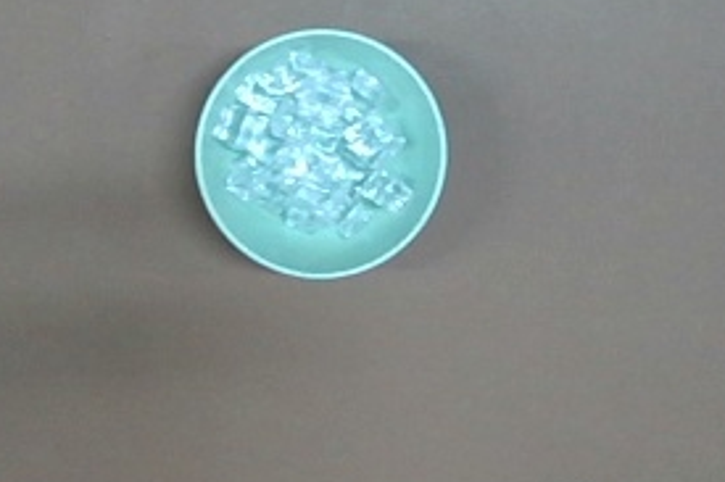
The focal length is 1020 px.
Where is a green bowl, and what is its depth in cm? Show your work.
Position in the image: (249, 230)
Edge pixels: (193, 154), (446, 154)
Apparent span = 446 - 193 = 253 px
Real span ~ 13.7 cm
Distance from the camera = focal length * real span / apparent span = 1020 * 13.7 / 253 = 55.2 cm
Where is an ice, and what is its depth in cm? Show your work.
Position in the image: (307, 143)
Edge pixels: (270, 68), (354, 236)
Apparent span = sqrt((354 - 270)**2 + (236 - 68)**2) = 188 px
Real span ~ 10.6 cm
Distance from the camera = focal length * real span / apparent span = 1020 * 10.6 / 188 = 57.5 cm
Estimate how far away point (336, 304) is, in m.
0.610
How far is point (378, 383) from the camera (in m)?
0.615
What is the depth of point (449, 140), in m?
0.601
